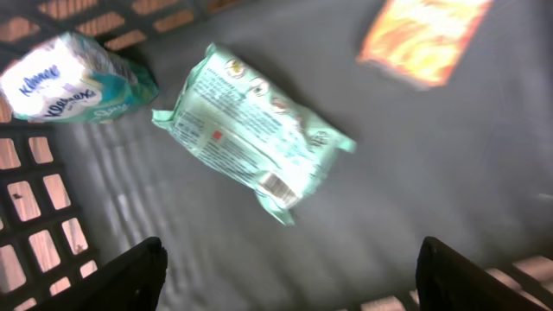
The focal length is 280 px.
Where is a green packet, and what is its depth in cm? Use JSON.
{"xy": [260, 138], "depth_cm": 19.6}
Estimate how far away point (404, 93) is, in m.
0.21
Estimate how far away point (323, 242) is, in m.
0.22
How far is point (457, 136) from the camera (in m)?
0.21
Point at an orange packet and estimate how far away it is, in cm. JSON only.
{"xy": [423, 29], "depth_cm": 18.0}
